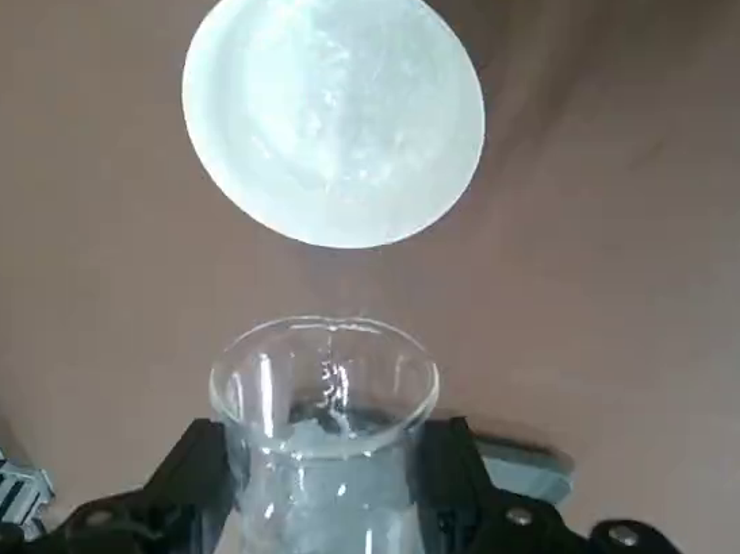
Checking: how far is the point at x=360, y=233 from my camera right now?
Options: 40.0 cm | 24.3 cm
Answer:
24.3 cm
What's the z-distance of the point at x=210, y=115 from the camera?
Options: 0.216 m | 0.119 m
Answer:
0.216 m
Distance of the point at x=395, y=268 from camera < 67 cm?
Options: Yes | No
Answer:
Yes
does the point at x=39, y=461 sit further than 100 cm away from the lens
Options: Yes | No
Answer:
No
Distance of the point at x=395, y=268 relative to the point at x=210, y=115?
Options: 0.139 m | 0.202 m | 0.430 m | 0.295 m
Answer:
0.139 m
